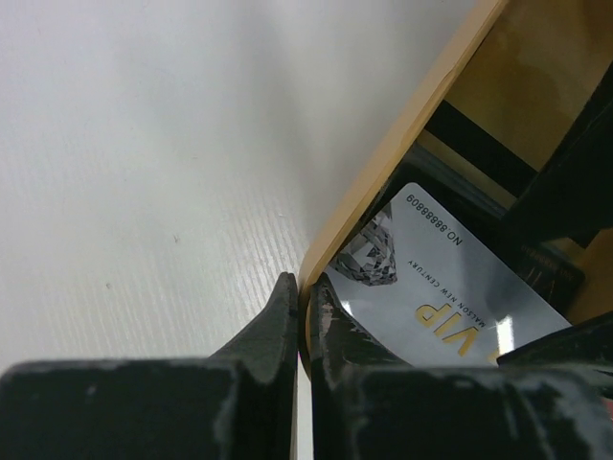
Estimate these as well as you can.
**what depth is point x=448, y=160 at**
Around 15.7 cm

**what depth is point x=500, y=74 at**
Around 15.5 cm

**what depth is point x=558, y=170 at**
Around 12.1 cm

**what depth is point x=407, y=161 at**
Around 15.3 cm

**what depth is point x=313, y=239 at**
Around 18.9 cm

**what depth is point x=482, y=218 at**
Around 15.4 cm

